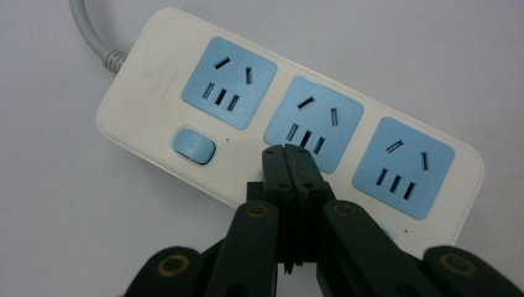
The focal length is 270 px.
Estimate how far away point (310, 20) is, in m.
0.16
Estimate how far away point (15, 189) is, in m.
0.15
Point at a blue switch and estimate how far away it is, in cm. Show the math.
Pixel: (193, 145)
Edges: (175, 137), (212, 155)
Span in the image = sqrt((212 - 175)^2 + (155 - 137)^2) = 41 px
Real span ≈ 1.8 cm
Depth = focal length * real span / span in the image = 270 * 1.8 / 41 = 11.9 cm
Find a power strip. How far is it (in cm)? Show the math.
Pixel: (210, 100)
Edges: (123, 69), (461, 226)
Span in the image = sqrt((461 - 123)^2 + (226 - 69)^2) = 373 px
Real span ≈ 16.4 cm
Depth = focal length * real span / span in the image = 270 * 16.4 / 373 = 11.9 cm
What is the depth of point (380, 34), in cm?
15.3
